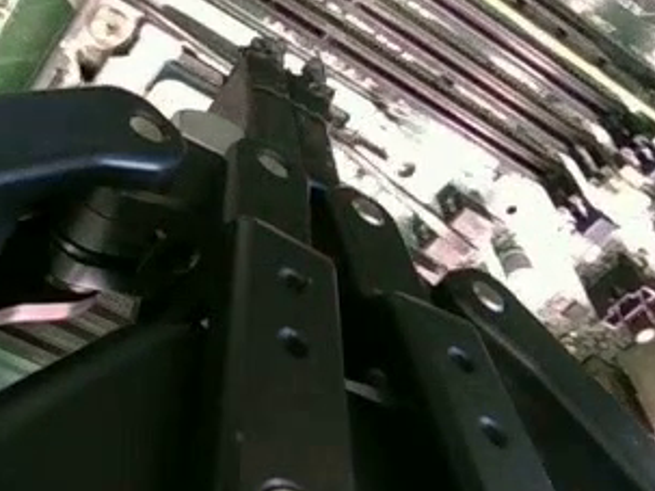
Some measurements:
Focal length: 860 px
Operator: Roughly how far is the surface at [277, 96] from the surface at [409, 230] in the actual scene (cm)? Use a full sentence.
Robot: distance from the surface at [277, 96] to the surface at [409, 230] is roughly 9cm
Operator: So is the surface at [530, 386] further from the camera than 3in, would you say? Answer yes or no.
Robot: yes
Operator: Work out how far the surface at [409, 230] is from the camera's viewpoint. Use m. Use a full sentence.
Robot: The range from the camera to the surface at [409, 230] is 0.23m.
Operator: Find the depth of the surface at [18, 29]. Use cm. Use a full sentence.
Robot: Relative to the camera, the surface at [18, 29] sits at a depth of 18cm.
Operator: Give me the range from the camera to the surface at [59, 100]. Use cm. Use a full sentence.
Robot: The surface at [59, 100] lies at roughly 11cm from the camera.
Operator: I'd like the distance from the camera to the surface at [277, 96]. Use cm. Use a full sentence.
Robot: The surface at [277, 96] lies at roughly 14cm from the camera.
